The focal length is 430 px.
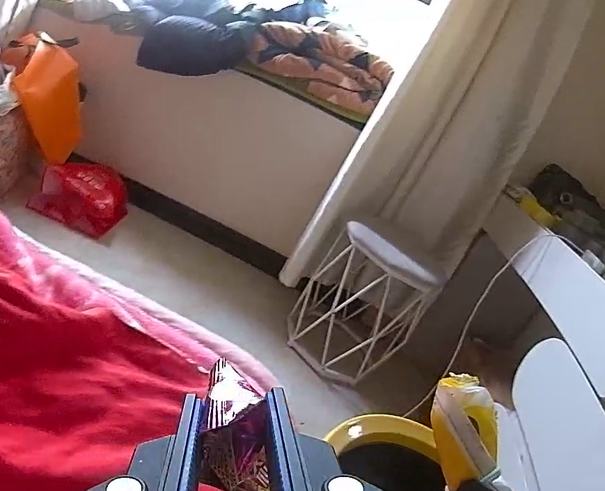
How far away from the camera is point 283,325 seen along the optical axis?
1.43 metres

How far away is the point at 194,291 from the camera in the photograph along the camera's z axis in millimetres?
1353

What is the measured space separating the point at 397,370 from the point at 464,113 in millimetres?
935

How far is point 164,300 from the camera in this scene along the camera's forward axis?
1243mm

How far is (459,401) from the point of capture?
0.22m

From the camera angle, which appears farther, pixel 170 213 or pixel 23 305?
pixel 170 213

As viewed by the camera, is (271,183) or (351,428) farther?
(271,183)

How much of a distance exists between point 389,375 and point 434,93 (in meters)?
0.96

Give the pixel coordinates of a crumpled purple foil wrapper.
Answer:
(228,400)

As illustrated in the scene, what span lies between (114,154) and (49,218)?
1.301 feet

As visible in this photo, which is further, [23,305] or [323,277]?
[323,277]

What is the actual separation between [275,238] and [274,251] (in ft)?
0.17

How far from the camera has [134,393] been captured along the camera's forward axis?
0.937 feet

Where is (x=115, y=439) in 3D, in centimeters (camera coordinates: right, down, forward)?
(-12.5, 13.1, 24.9)

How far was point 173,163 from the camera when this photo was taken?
1557mm

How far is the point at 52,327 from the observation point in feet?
0.91

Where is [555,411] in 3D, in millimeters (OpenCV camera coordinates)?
(494, 283, 664)

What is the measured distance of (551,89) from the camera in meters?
1.20
